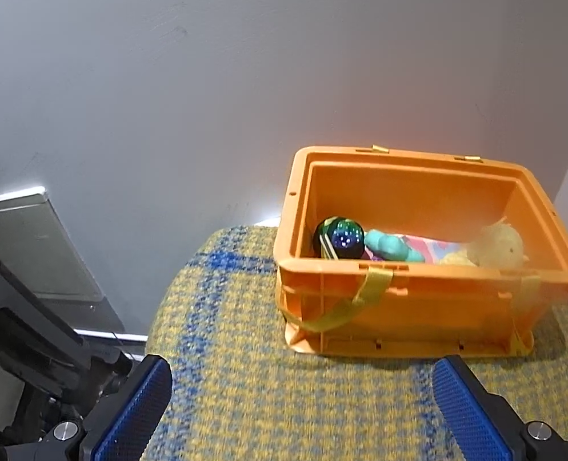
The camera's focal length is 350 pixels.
Prompt: Could you check which is nearer to the camera, the grey panel at (38, 241) or the point at (309, 313)?
Response: The point at (309, 313)

Prompt: What is the range offset of the yellow-and-blue plaid cover at (306, 417) behind the point at (467, 445) (mm)? A rough figure will do. Say it as you would aloud.
Response: Two hundred twenty-two millimetres

Prompt: Range to the point at (378, 413) (mm)? A rough figure will do. Say it as you would aloud.
Response: Three hundred millimetres

Prompt: Let me check the distance from the point at (467, 445) to the grey panel at (38, 241). Answer in mm. A rough figure will do. Say it as you would aloud.
Response: Six hundred eighty-nine millimetres

Prompt: Need the closer of the point at (48, 129) and the point at (184, 363) to the camera.
Response: The point at (184, 363)

Prompt: Need to know if the point at (98, 265) is further from the camera than the point at (505, 99).
Response: Yes

